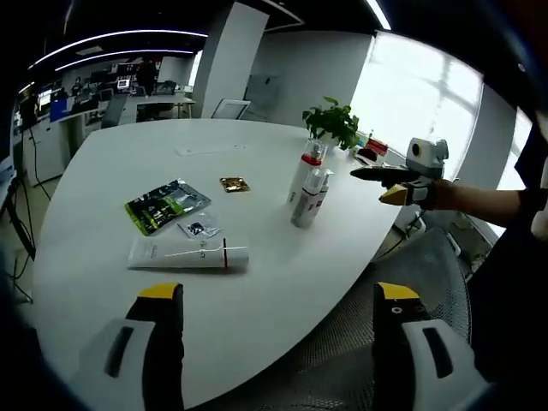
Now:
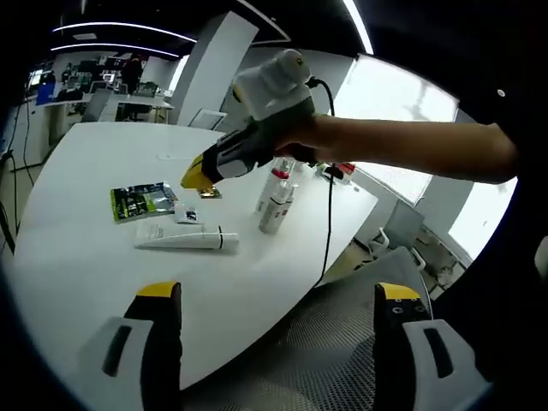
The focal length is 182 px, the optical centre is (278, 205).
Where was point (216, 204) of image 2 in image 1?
[243, 198]
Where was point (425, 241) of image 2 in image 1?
[459, 225]
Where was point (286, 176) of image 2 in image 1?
[318, 163]
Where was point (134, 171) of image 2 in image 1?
[153, 171]
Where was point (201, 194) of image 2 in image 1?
[227, 188]
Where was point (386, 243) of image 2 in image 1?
[423, 228]
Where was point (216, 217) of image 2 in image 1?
[243, 213]
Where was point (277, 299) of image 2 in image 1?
[311, 305]
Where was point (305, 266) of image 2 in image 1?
[342, 264]
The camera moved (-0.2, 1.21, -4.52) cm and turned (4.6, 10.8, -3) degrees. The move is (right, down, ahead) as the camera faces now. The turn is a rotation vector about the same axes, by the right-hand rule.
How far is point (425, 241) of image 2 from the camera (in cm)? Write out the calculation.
Match in image 1: (459, 225)
Lens distortion: too large to triangulate
Estimated depth ≈ 165.4 cm
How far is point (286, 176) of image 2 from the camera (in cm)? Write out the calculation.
Match in image 1: (318, 163)
Lens distortion: small
Corrected for the turn = (318, 163) rotated by (-4.6, -10.8, 3) degrees = (284, 180)
Parallax in y = 180 - 176 = 4 px, too small to triangulate
Estimated depth ≈ 42.4 cm
